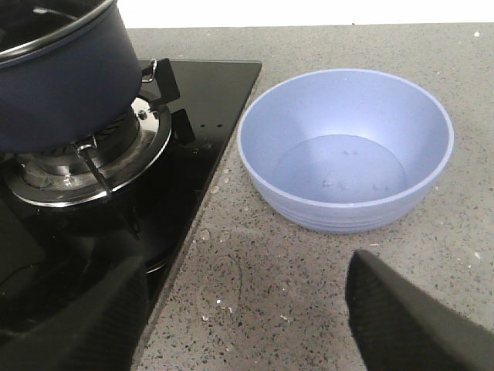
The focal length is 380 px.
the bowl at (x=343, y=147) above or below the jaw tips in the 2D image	above
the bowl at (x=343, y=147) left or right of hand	right
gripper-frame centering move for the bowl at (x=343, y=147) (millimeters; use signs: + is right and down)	[86, 22]
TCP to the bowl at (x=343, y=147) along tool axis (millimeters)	223
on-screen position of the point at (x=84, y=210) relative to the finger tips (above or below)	above
